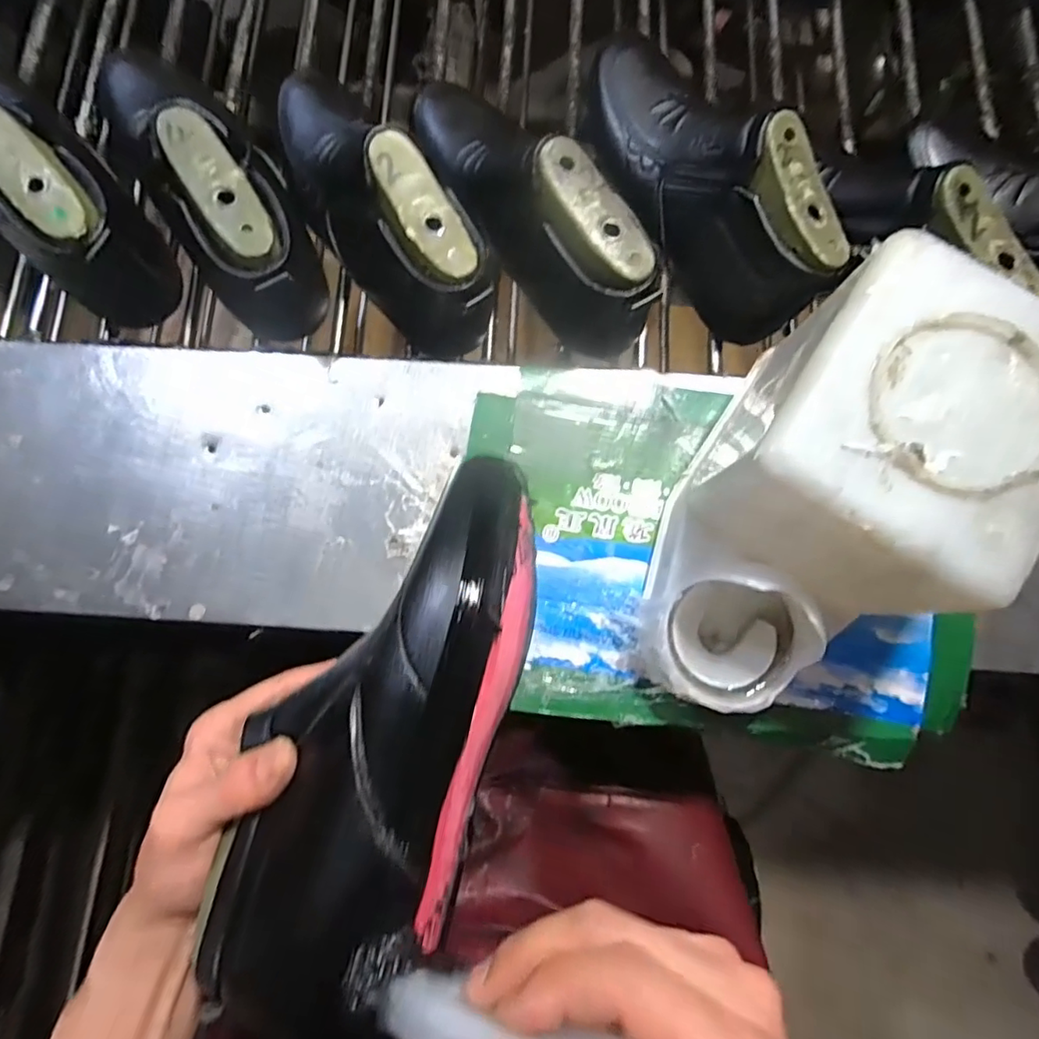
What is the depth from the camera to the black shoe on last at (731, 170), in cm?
45.8
